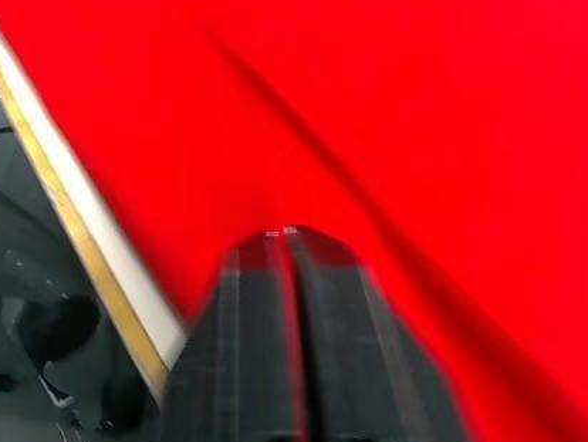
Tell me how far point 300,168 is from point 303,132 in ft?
0.04

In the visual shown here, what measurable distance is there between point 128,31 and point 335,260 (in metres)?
0.13

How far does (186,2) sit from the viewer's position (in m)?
0.19

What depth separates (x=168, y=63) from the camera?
16.3 cm

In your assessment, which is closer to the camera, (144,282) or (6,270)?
(144,282)

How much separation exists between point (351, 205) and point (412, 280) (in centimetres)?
2.3

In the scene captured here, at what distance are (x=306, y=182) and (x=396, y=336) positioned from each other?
67mm

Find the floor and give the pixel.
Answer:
(19, 171)

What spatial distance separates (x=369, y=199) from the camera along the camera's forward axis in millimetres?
125

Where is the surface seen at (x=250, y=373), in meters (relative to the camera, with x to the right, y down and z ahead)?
(-0.005, 0.017, 0.062)

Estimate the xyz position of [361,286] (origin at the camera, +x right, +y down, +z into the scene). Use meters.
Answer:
(0.009, 0.008, 0.074)

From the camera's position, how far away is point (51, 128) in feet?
0.51

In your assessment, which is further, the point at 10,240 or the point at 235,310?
the point at 10,240

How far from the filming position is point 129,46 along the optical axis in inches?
6.71

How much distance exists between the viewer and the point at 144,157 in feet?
0.47

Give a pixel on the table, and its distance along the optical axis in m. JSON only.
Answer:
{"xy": [66, 182], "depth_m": 0.146}

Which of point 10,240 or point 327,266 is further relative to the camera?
point 10,240

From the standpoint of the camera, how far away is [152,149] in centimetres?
14.4

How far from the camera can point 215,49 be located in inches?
6.59

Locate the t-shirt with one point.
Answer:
(436, 76)
